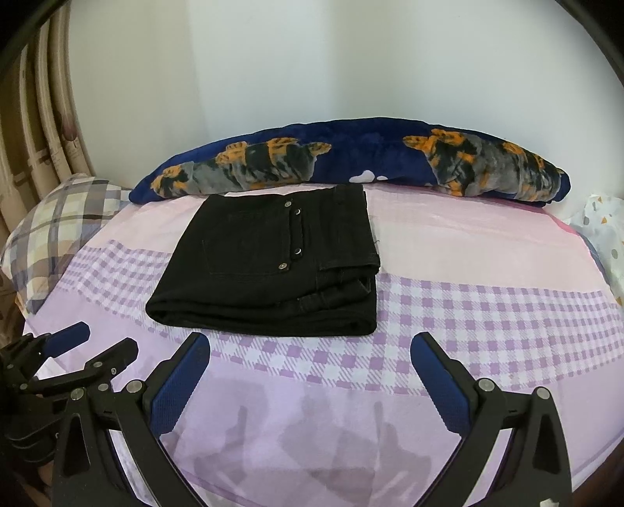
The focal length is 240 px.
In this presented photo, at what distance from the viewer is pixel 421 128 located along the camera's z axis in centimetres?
36.1

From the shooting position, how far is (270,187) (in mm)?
465

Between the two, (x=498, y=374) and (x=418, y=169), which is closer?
(x=498, y=374)

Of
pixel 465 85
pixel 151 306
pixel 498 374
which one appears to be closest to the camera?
pixel 498 374

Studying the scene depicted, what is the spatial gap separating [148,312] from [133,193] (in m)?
0.472

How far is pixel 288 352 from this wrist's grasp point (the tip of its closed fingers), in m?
0.100

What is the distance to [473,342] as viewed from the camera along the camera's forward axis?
0.194m

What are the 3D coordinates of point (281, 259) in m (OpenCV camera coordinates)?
(-0.031, -0.006, 0.264)

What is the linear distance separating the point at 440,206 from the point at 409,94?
26.6cm

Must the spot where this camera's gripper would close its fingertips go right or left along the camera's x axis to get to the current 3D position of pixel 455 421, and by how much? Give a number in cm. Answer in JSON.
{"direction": "right", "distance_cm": 5.0}

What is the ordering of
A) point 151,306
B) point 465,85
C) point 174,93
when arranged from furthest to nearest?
point 174,93, point 465,85, point 151,306

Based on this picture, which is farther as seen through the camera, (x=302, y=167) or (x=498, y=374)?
(x=302, y=167)

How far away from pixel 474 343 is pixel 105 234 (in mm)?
712

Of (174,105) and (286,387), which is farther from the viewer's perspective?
(174,105)

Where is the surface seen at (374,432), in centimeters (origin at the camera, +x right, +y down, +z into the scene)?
(5.1, 13.2, 15.2)

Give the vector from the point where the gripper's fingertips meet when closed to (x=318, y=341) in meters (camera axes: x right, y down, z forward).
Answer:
(0.007, 0.036, 0.092)

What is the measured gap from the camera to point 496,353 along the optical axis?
0.178 metres

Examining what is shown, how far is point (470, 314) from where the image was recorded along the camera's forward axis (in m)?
0.218

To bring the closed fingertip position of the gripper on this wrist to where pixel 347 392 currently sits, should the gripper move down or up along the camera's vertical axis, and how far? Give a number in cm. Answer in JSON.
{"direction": "down", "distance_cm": 7.1}

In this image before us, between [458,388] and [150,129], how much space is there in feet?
2.804

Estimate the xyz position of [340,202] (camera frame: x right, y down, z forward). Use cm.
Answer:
(3.8, -7.6, 28.8)

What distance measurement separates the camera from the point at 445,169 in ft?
1.201

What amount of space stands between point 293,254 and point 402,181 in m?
0.288

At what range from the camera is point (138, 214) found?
1.470ft

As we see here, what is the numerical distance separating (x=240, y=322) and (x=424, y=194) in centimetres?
39.0

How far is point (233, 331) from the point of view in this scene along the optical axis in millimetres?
233

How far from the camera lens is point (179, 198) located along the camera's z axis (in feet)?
1.549
